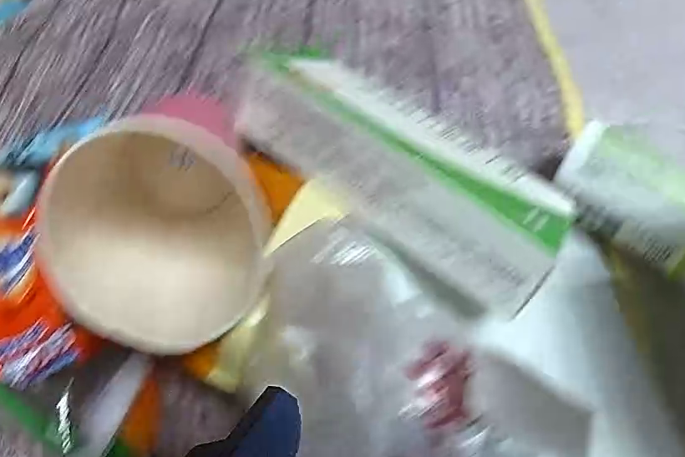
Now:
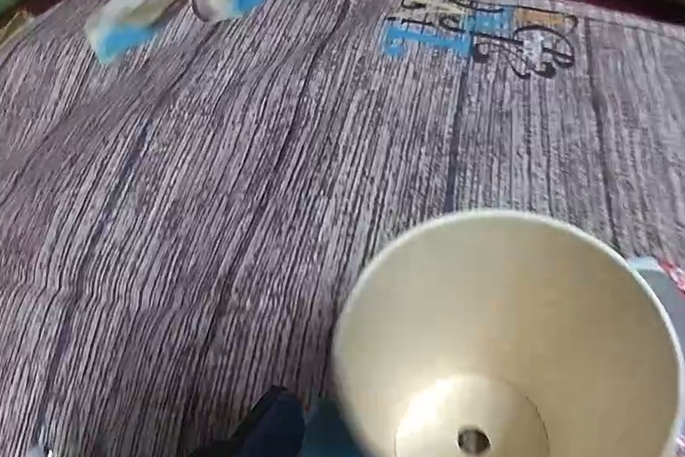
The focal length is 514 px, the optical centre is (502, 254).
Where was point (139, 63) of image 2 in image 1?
[18, 22]
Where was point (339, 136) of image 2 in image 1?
[133, 39]
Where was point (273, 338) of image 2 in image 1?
hidden
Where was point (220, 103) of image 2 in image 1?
[67, 35]
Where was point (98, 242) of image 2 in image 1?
out of view
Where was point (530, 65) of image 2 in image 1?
out of view
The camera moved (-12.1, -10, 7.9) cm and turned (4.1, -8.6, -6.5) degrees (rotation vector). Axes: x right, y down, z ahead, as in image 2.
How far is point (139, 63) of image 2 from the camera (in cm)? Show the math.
Match in image 1: (18, 22)
Lens distortion: too large to triangulate
Depth by eye ~ 24.6 cm
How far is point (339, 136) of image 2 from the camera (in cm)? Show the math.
Match in image 1: (133, 39)
Lens distortion: too large to triangulate
Depth by eye ~ 23.9 cm
